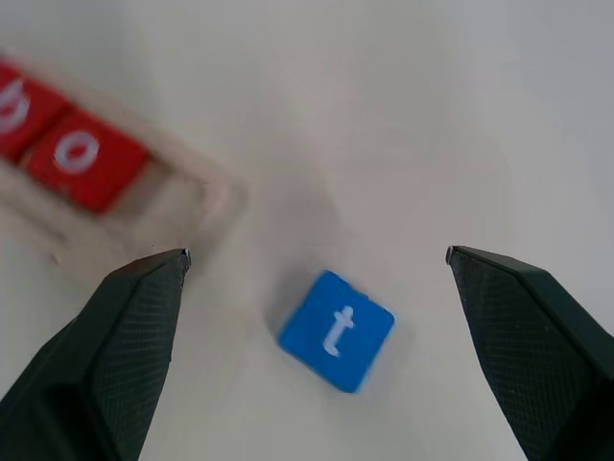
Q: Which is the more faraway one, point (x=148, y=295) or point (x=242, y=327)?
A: Point (x=242, y=327).
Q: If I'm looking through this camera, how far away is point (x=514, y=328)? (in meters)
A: 0.073 m.
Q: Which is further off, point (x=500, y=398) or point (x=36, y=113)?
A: Point (x=36, y=113).
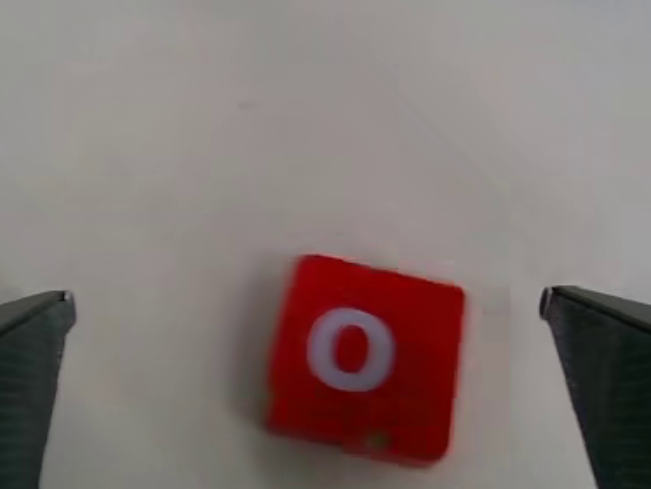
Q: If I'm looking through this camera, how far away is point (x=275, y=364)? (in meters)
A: 0.120 m.
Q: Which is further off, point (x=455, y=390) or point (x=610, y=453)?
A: Point (x=455, y=390).
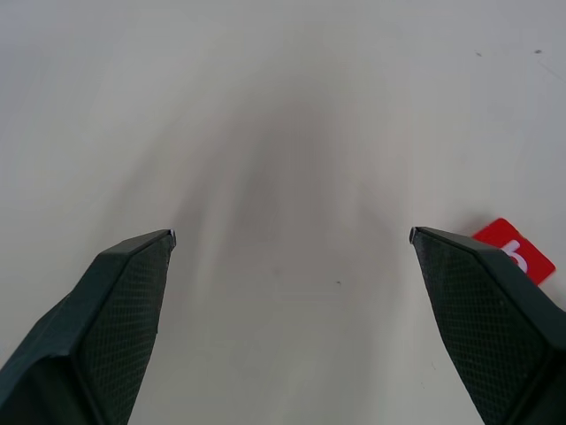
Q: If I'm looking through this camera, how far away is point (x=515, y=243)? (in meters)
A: 0.160 m.
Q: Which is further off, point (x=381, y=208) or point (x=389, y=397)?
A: Point (x=381, y=208).
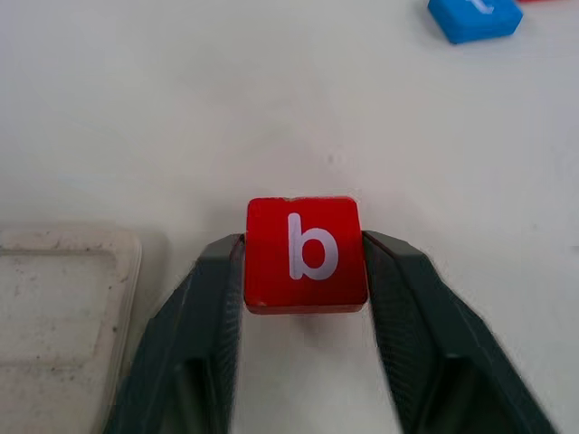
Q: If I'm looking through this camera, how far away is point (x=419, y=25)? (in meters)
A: 0.171 m.
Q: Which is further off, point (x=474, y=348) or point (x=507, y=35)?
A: Point (x=507, y=35).
